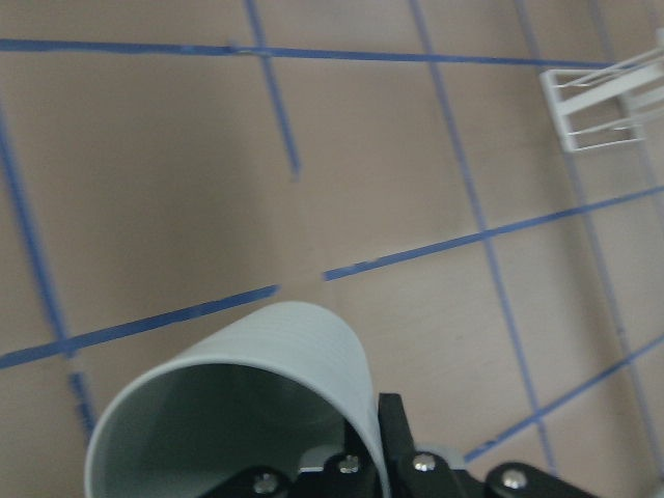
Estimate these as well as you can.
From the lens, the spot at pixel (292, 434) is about 19.3 centimetres away.
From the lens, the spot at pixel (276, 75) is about 49.6 centimetres away.
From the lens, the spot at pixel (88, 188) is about 38.9 centimetres away.
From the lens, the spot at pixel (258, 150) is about 47.3 centimetres away.
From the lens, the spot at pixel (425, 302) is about 55.6 centimetres away.
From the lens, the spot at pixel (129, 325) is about 39.1 centimetres away.
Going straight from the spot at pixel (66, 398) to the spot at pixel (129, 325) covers 6.8 centimetres.
